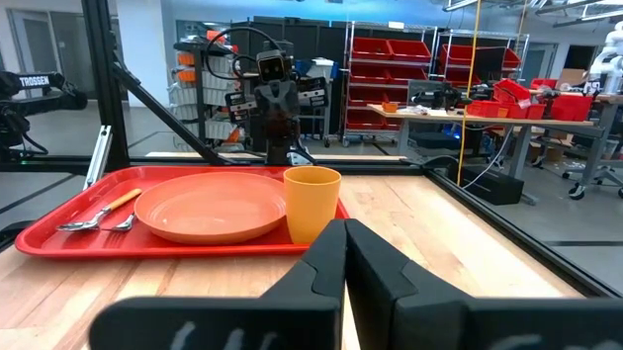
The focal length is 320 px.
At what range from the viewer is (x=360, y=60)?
3.663 metres

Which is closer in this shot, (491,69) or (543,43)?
(491,69)

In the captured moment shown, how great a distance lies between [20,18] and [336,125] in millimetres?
4438

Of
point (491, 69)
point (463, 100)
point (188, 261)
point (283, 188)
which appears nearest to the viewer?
point (188, 261)

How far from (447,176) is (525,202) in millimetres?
2556

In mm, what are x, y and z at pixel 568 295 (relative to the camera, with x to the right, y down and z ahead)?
(304, 142, 376)

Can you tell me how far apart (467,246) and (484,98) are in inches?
103.68

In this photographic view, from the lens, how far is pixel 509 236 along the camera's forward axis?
505mm

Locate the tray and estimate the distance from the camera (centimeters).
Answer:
(52, 234), 44.0 centimeters

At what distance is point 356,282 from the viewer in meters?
0.084

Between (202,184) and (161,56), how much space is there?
4769 millimetres

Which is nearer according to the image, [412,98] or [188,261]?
[188,261]

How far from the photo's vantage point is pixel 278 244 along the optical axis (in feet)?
1.457

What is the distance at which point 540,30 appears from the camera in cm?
462.2

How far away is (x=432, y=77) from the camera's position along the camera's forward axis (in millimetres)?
3709

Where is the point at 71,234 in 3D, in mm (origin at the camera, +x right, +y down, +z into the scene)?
(-336, 84, 444)

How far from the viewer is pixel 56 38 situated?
440.2cm

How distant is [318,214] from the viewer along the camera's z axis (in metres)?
0.412
